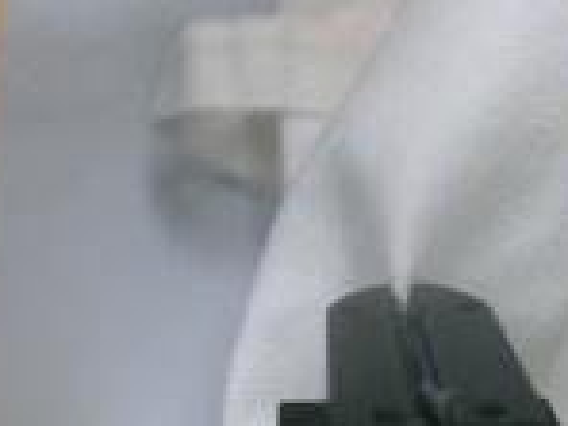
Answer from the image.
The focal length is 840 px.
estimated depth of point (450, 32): 0.13m
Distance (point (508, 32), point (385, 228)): 0.03m
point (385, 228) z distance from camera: 0.13m
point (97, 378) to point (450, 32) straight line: 0.14m
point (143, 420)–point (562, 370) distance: 0.10m
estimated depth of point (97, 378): 0.22m
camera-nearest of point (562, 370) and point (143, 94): Point (562, 370)
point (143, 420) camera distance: 0.21m
